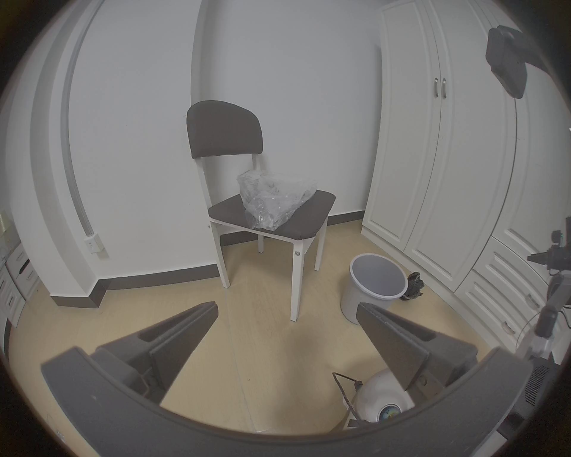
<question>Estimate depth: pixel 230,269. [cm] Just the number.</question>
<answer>84.2</answer>
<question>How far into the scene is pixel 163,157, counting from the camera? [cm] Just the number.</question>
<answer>45.7</answer>
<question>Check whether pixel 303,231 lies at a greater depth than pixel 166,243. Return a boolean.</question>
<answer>False</answer>
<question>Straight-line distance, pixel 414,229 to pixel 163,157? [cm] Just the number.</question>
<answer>128.8</answer>
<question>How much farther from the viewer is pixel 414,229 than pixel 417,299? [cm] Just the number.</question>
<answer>12.3</answer>
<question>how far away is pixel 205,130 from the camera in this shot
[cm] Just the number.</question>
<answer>39.8</answer>
